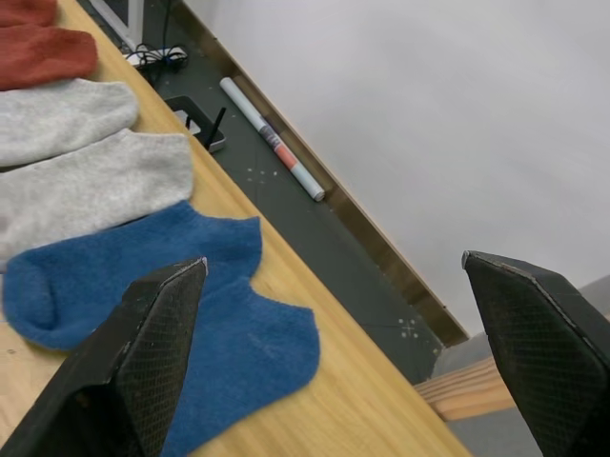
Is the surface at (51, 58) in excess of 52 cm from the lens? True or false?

false

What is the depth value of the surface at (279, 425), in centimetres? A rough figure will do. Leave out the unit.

24

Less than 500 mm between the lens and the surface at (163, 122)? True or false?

true

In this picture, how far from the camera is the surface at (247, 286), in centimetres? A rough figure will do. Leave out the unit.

29

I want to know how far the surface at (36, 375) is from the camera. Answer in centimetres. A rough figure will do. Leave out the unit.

21

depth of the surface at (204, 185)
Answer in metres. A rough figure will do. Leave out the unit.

0.34

